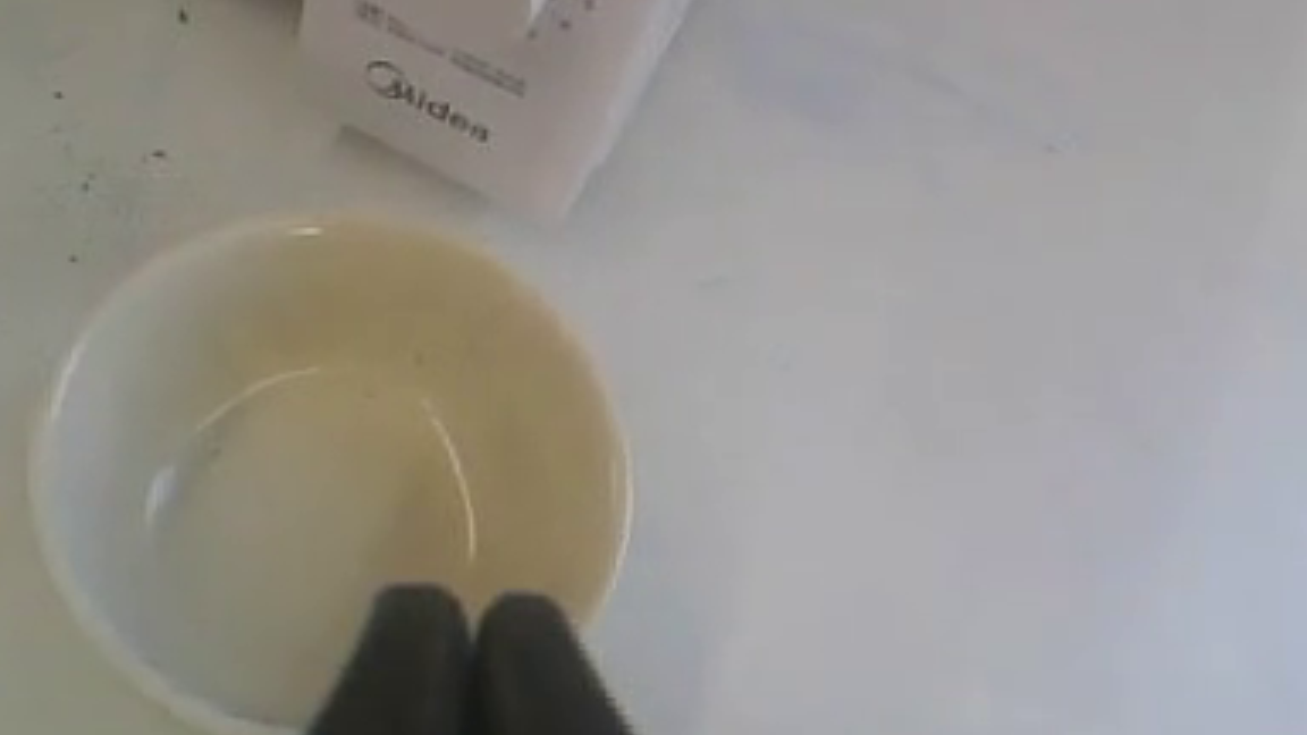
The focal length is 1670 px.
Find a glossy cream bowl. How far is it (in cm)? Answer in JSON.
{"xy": [311, 413], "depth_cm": 41.4}
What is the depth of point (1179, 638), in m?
0.425
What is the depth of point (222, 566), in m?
0.392
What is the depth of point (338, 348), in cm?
41.5
